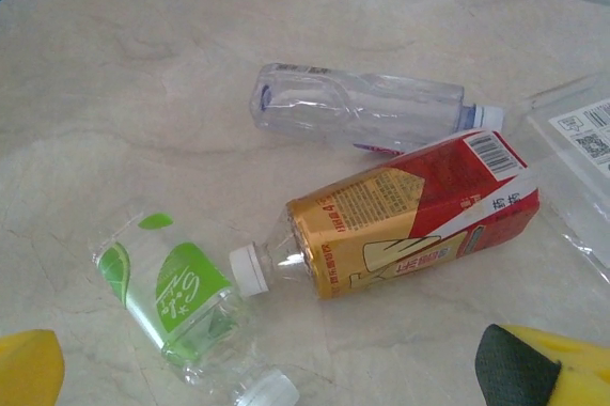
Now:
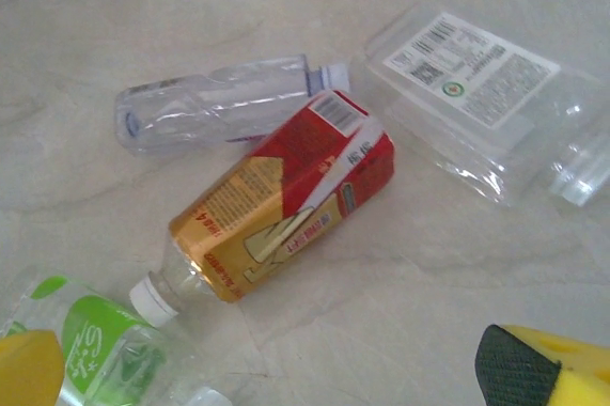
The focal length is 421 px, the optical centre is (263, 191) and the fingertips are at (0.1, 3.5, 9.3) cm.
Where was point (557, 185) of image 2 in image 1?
out of view
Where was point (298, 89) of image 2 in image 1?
[448, 118]
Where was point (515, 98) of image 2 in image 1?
out of view
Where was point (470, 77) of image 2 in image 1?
out of view
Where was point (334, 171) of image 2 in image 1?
[475, 210]
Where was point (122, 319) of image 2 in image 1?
[219, 277]
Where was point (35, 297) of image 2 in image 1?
[142, 226]
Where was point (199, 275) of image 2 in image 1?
[308, 261]
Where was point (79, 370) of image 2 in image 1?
[169, 309]
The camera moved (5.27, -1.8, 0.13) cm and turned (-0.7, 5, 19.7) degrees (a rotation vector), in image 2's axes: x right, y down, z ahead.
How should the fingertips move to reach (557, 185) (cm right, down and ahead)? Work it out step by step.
Match in image 1: out of view, so can't triangulate
Depth ≈ 23.6 cm
Right of the camera ≈ 16.7 cm
Down from the camera ≈ -0.3 cm
Offset = (right, down, depth) − fingertips = (16.7, -0.3, 23.6) − (0.1, 3.5, 9.3) = (16.6, -3.8, 14.3) cm
Between the fingers? no
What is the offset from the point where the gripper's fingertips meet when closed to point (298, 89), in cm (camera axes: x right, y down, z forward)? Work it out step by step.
Match in image 1: (448, 118)
Lens distortion: small
Corrected for the turn = (448, 118) rotated by (0.7, -5, -19.7) degrees = (372, 65)
Parallax in x = 372 − 298 = 74 px
Pixels from centre = 372 − 263 = 109 px
Depth = (focal length × move right − pixels from centre × move ahead) ÷ parallax = (421 × 5.27 − 109 × 0.13) ÷ 74 = (2218.67 − 14.17) ÷ 74 = 2204.5 ÷ 74 = 29.8 cm
Right of the camera = (x − centre x) × depth ÷ focal length = (298 − 263) × 29.8 ÷ 421 = 2.5 cm
Down from the camera = (y − centre y) × depth ÷ focal length = (89 − 191) × 29.8 ÷ 421 = -7.2 cm
Offset = (right, down, depth) − fingertips = (2.5, -7.2, 29.8) − (0.1, 3.5, 9.3) = (2.4, -10.7, 20.5) cm
Between the fingers? no
